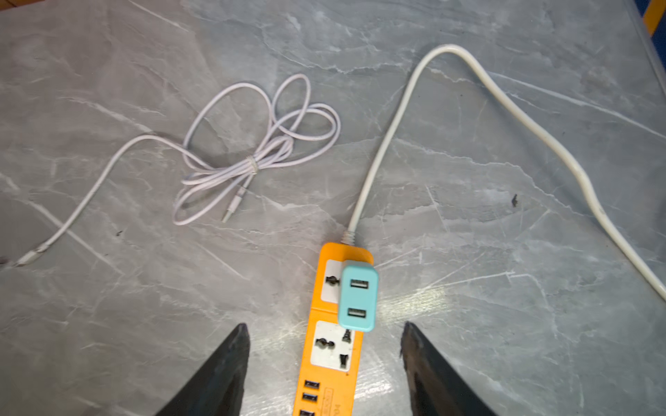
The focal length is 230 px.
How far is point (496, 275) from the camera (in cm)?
23.5
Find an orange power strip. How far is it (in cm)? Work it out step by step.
Pixel: (329, 363)
Edge pixels: (307, 328), (362, 337)
Span in the image = sqrt((362 - 307)^2 + (337 - 328)^2) = 56 px
True span: about 4.9 cm
Depth = focal length * true span / span in the image = 230 * 4.9 / 56 = 20.1 cm
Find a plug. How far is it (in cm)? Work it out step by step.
Pixel: (359, 278)
Edge pixels: (339, 294), (377, 297)
Span in the image = sqrt((377 - 339)^2 + (297 - 294)^2) = 38 px
True span: about 2.6 cm
Depth = focal length * true span / span in the image = 230 * 2.6 / 38 = 15.7 cm
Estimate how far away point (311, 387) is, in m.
0.198
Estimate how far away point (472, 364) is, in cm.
22.5
